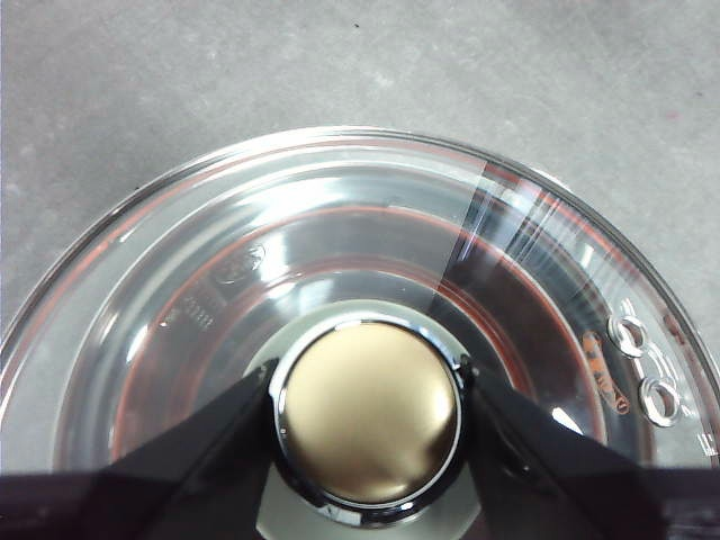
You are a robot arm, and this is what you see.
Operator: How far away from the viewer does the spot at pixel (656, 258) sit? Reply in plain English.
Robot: Roughly 39.2 cm.
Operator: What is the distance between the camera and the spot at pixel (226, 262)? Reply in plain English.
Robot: Estimated at 18.2 cm.
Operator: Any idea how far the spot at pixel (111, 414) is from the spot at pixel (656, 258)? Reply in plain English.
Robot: I get 38.2 cm.
